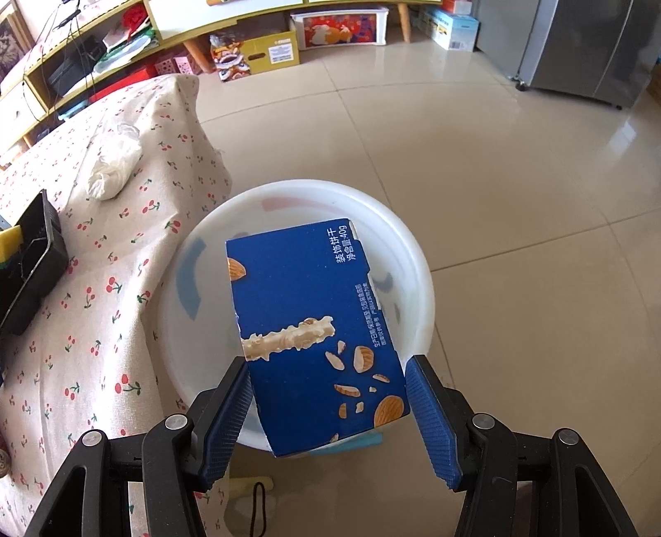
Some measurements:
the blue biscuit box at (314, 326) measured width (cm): 5.7
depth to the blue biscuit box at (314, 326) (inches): 4.5
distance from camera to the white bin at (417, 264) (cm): 18.5
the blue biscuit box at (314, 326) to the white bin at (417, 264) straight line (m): 0.096
